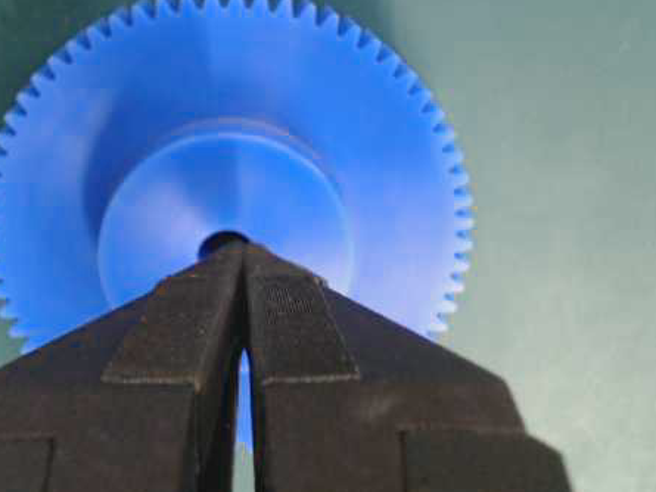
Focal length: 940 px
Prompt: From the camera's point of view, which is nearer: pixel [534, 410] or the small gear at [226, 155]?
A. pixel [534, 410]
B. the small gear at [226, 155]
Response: B. the small gear at [226, 155]

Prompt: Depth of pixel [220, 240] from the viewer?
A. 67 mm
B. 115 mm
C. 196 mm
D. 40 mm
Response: C. 196 mm

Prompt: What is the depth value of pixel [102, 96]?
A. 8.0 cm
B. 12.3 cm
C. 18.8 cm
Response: C. 18.8 cm

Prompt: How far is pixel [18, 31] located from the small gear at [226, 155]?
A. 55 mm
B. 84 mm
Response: A. 55 mm

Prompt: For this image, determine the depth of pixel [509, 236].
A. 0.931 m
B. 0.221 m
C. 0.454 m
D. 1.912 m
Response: B. 0.221 m

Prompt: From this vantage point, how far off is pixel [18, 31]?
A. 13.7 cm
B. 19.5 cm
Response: B. 19.5 cm

